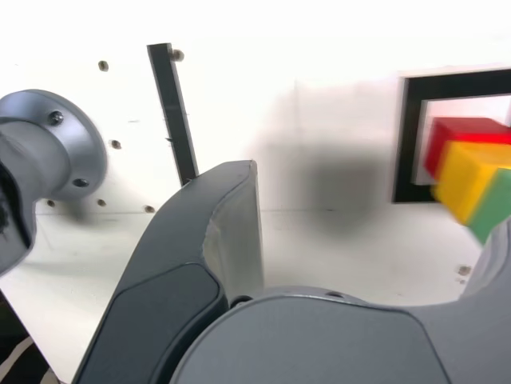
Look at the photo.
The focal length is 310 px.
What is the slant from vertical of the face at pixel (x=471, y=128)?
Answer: 2°.
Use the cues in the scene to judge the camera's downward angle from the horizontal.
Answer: 61°.
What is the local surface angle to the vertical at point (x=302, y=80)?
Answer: 90°.
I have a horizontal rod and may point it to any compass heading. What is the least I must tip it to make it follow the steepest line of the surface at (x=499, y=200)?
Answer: 86°.
